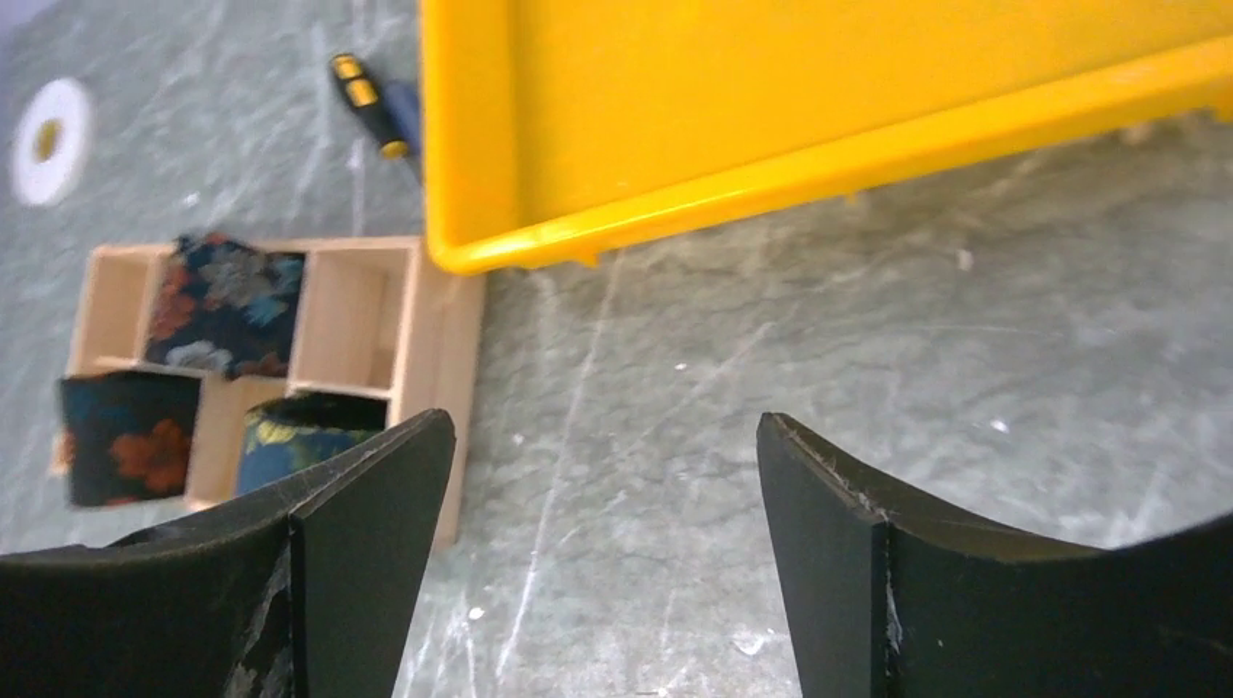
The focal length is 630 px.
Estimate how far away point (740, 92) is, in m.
0.306
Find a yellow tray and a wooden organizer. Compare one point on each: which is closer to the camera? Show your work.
Yellow tray: pixel (640, 119), depth ≈ 32.7 cm
Wooden organizer: pixel (361, 306), depth ≈ 37.2 cm
Depths: 32.7 < 37.2
Closer to the camera: yellow tray
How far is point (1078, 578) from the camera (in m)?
0.044
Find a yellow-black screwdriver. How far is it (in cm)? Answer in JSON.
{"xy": [352, 76], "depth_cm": 39.5}
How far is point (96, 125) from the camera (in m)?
0.567
